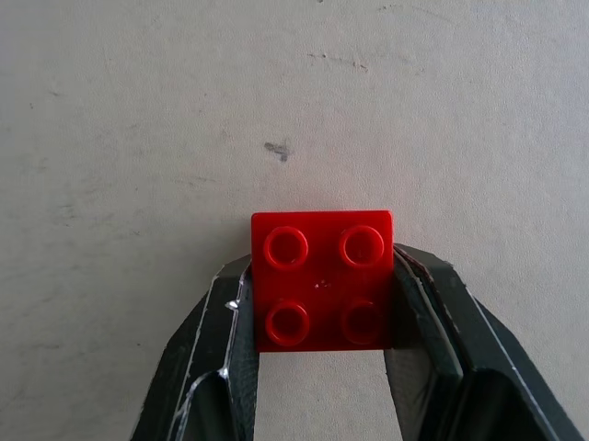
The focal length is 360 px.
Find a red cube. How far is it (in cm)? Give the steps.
Position in the image: (322, 280)
Endpoints: (321, 211), (324, 350)
Apparent size = √((324 − 321)² + (350 − 211)²) = 139 px
Physical size ≈ 3.1 cm
Distance from the camera = focal length × physical size / apparent size = 360 × 3.1 / 139 = 8.0 cm
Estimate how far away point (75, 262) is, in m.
0.107
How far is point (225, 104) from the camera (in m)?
0.109
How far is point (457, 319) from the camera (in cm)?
6.2
